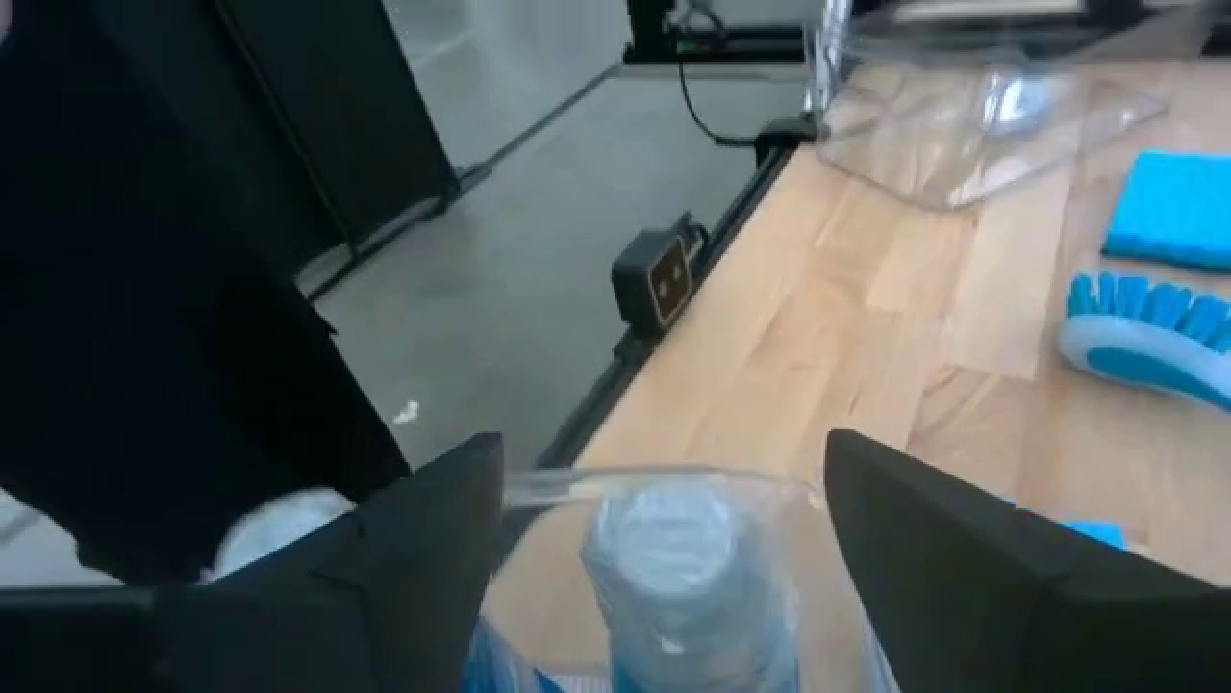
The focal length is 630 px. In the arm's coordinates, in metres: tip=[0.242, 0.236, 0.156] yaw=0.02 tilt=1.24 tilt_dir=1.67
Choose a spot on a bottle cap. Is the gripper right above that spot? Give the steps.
Bottle cap: at (656, 536)
Spot straight below the gripper: (672, 467)
Gap right in the image ≈ -0.003 m
Gap up in the image ≈ -0.014 m
Image right, in the arm's axes = (cos(yaw), sin(yaw)) = (cos(0.02), sin(0.02)) = (1.000, 0.020)
Image up, in the arm's axes = (-sin(yaw), cos(yaw)) = (-0.020, 1.000)
Move = gap right × image right + gap up × image up = -0.003 × (1.000, 0.020) + (-0.014) × (-0.020, 1.000) = (-0.003, -0.014) m
Goal = tip + move = (0.242, 0.236) + (-0.003, -0.014) = (0.239, 0.222) m
Length of the move = √((-0.003)² + (-0.014)²) = 0.014 m
Lined up (within 0.02 m)? 0.014 < 0.02, so yes
